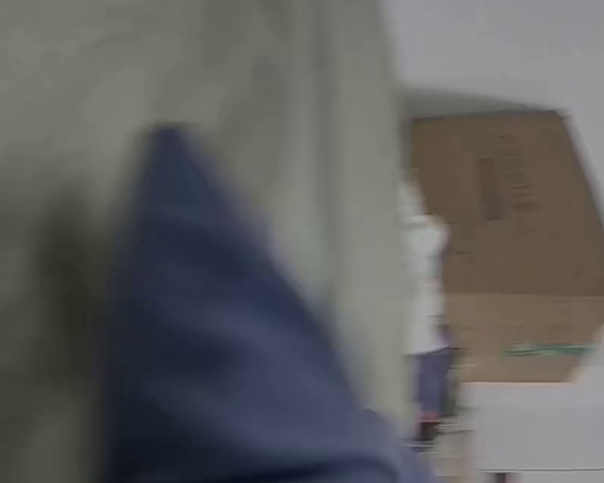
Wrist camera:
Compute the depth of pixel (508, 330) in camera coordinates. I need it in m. I'd estimate 0.936 m.
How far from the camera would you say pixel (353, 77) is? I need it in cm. Its depth is about 46.3 cm.
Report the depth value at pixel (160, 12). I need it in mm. Close to 129 mm.
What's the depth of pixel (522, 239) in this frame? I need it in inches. Depth: 35.1 in.
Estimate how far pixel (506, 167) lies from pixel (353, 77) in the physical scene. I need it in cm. That's roughly 72.7 cm.
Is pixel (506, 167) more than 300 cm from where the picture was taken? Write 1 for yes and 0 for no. 0
